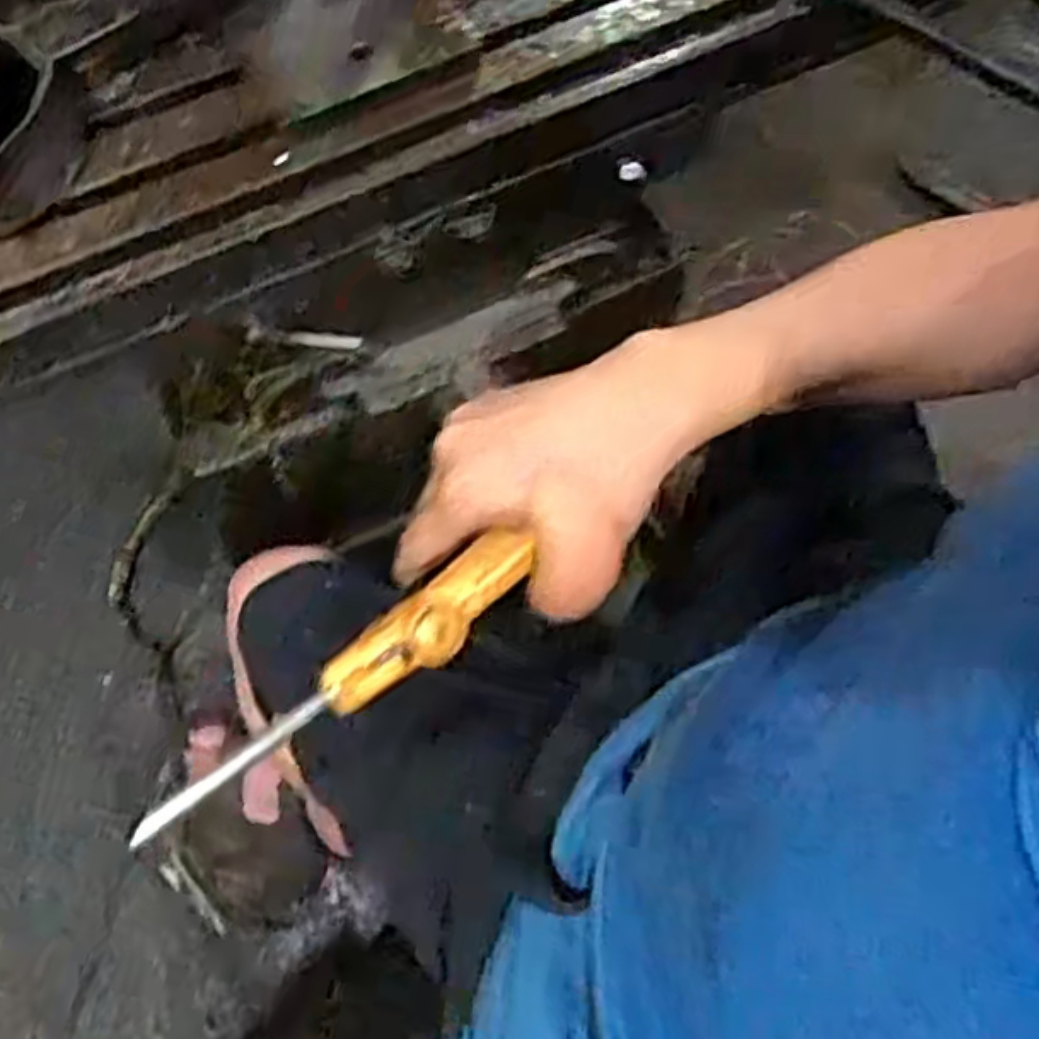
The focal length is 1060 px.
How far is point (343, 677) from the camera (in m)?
0.353
